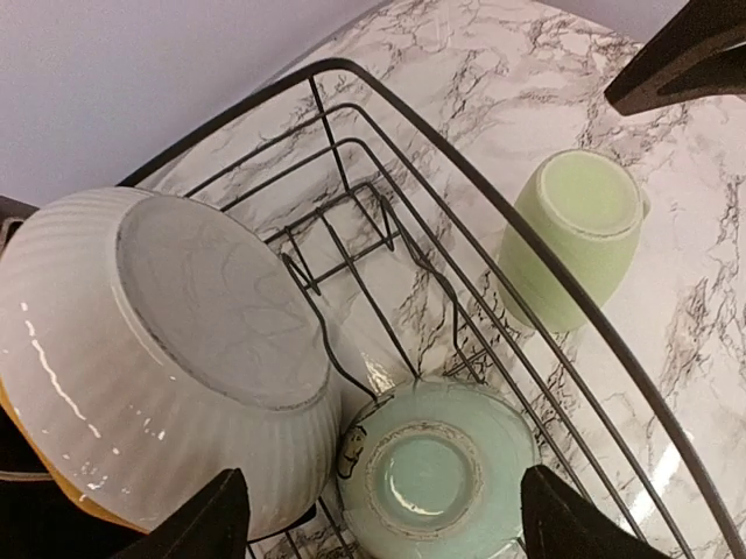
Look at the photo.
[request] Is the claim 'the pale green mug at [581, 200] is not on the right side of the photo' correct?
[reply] no
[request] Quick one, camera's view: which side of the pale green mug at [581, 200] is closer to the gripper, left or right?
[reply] left
